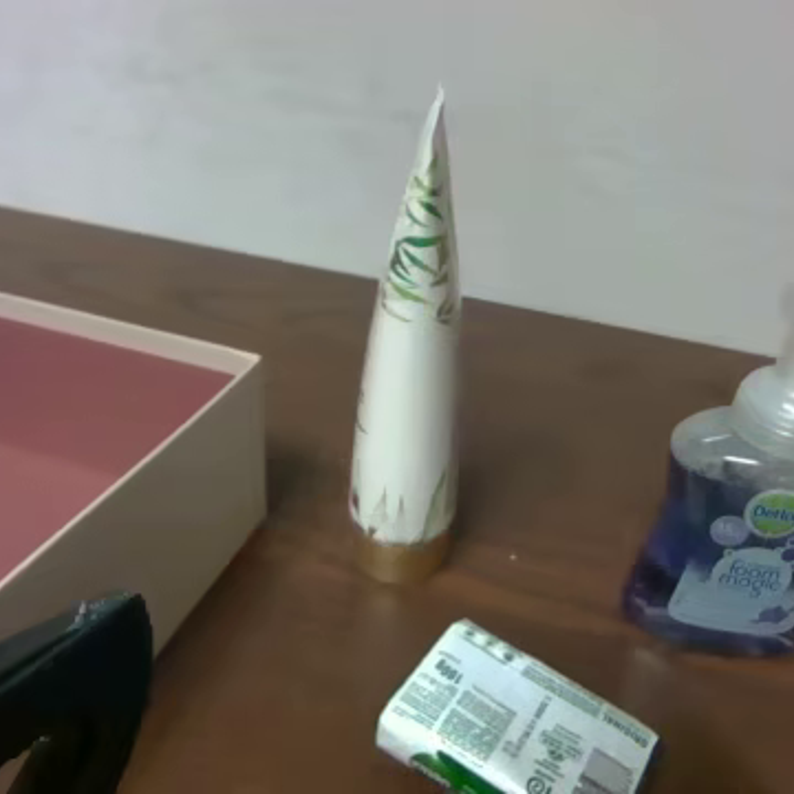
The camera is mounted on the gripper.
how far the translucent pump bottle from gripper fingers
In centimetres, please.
About 20.2 cm straight-line.
